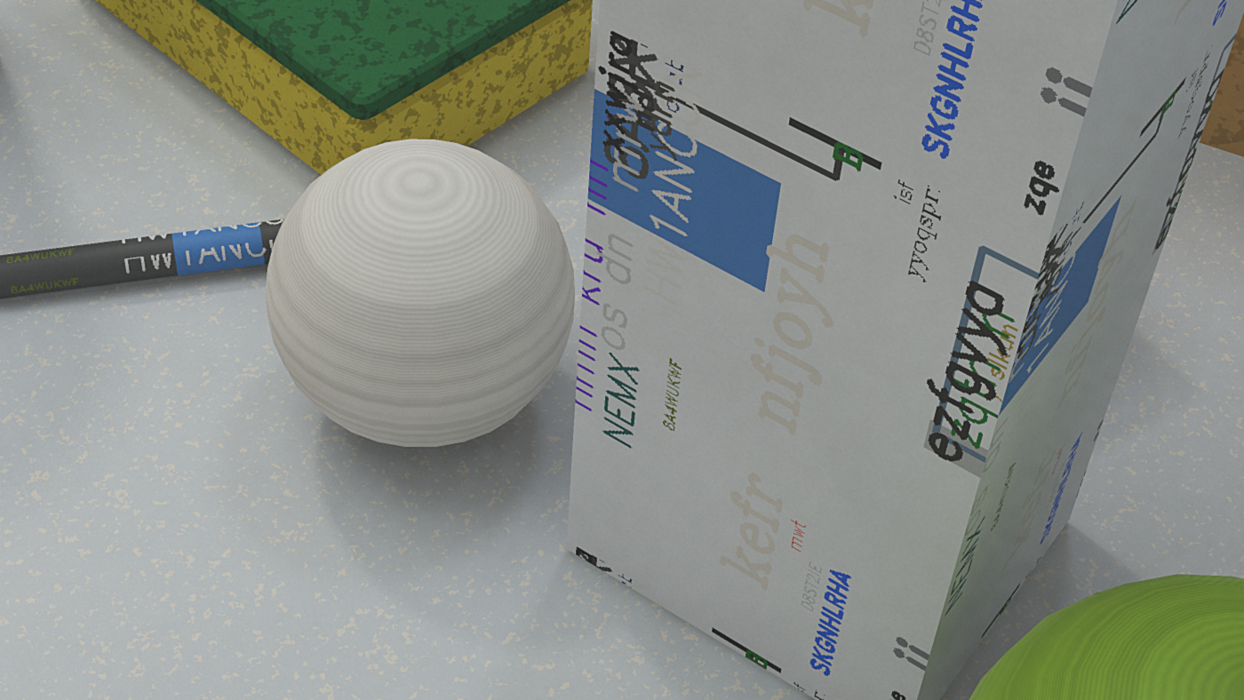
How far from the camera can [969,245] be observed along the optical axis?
11.14 inches

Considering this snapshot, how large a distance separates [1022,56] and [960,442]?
70 mm

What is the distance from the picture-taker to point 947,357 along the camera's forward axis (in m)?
0.299

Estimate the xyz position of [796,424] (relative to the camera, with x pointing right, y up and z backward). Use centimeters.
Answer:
(2.7, -1.1, -32.8)

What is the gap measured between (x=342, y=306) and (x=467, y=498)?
51 millimetres

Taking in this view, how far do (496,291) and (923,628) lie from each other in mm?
93

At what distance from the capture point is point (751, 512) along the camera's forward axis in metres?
0.349

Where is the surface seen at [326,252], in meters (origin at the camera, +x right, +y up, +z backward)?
(-0.051, 0.017, -0.370)

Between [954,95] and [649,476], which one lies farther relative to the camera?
[649,476]

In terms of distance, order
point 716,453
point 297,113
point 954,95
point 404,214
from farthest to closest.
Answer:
1. point 297,113
2. point 404,214
3. point 716,453
4. point 954,95

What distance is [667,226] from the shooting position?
1.042ft

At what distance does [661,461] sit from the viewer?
1.166 ft

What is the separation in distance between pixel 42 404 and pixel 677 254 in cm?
15.0

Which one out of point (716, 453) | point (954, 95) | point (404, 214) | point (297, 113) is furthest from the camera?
point (297, 113)

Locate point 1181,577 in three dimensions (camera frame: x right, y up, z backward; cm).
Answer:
(8.3, -3.4, -31.7)

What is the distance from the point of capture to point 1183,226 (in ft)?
1.505

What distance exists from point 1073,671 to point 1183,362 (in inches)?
5.80

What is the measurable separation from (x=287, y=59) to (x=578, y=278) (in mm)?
74

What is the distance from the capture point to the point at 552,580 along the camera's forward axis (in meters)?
0.386

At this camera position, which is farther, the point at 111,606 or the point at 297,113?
the point at 297,113

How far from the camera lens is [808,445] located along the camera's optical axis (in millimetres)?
329

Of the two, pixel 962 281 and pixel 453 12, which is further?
pixel 453 12

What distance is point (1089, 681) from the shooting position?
0.297m
